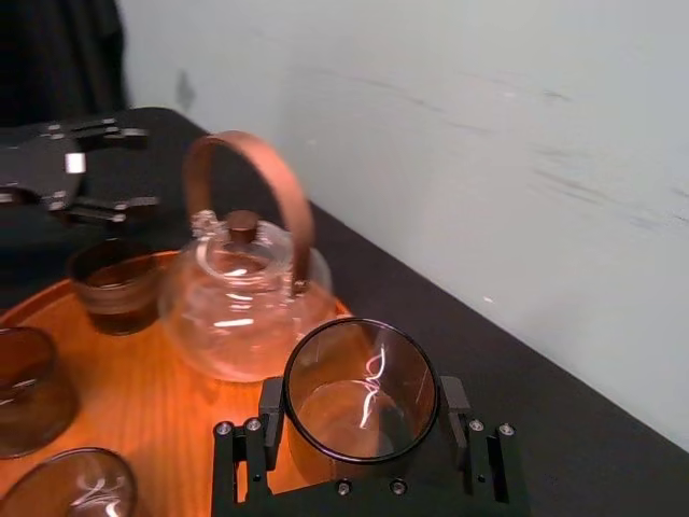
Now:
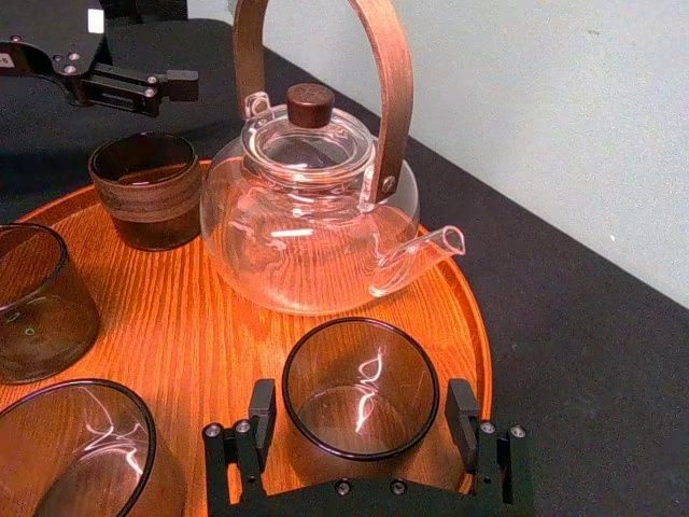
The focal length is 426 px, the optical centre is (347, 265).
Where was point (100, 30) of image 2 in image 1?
[79, 170]
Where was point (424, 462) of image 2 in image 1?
hidden
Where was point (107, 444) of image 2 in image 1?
[93, 498]
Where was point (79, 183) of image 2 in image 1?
[53, 277]
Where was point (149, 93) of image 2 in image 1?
[117, 218]
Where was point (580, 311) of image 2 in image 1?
[461, 361]
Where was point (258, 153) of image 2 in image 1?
[206, 265]
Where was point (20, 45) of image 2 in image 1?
[17, 188]
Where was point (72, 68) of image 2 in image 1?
[58, 204]
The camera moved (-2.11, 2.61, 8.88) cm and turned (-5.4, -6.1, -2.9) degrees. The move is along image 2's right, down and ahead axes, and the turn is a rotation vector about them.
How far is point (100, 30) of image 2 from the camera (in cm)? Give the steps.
Match in image 1: (79, 170)
Lens distortion: small
With the camera's turn undone = (79, 170) rotated by (5.4, 6.1, 2.9) degrees = (138, 122)
Parallax in y = 122 - 30 = 92 px
Pixels from centre = 122 - 265 = -143 px
Depth = (focal length * move down - pixels from centre * move ahead) / parallax = (426 * 2.61 - (-143) * 8.88) / 92 = (1111.86 - (-1269.84)) / 92 = 2381.7 / 92 = 25.9 cm
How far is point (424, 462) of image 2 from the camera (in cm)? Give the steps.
Match in image 1: hidden, so can't triangulate
Estimated depth ≈ 21.0 cm
